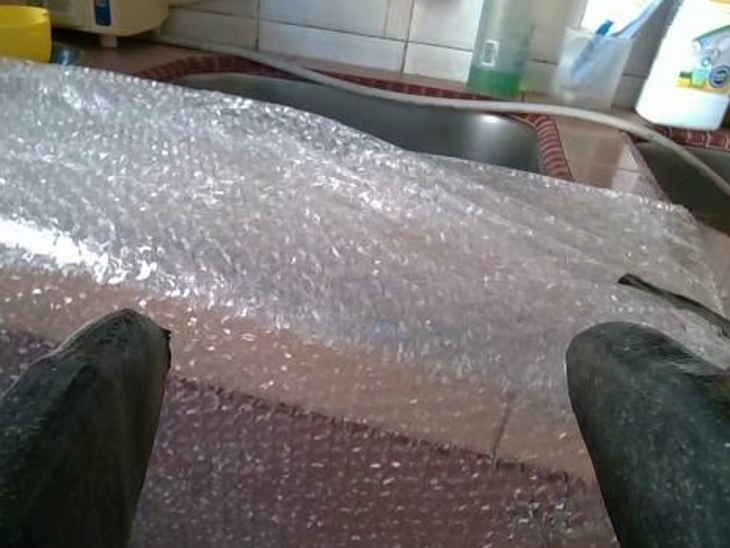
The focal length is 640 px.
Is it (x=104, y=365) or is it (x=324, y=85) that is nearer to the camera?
(x=104, y=365)

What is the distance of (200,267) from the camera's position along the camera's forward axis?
0.287 m

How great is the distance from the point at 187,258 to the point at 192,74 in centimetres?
49.4

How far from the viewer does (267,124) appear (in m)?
0.390

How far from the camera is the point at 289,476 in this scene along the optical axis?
1.099ft

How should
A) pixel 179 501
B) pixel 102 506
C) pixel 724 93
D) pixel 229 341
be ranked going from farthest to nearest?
pixel 724 93
pixel 179 501
pixel 229 341
pixel 102 506

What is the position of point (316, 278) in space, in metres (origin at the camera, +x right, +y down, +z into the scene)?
(-0.023, 0.002, 0.283)

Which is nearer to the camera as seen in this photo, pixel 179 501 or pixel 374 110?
pixel 179 501

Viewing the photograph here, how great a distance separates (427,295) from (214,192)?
124 mm

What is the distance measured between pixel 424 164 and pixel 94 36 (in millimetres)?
523

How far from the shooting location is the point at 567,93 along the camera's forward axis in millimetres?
714

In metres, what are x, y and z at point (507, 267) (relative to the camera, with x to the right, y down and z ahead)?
(0.065, -0.003, 0.298)

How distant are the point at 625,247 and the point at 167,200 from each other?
236 millimetres

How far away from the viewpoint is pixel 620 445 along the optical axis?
8.5 centimetres

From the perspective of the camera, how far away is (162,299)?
283 millimetres

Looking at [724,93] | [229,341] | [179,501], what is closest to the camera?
[229,341]

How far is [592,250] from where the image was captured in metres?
0.322

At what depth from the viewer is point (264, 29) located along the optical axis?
805 mm

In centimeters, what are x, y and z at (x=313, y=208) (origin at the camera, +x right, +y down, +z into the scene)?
(-2.7, -3.3, 31.8)

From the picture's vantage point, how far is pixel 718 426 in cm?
7.0

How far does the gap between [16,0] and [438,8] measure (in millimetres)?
477

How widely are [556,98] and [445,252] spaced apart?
0.496m

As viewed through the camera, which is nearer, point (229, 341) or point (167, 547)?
point (229, 341)
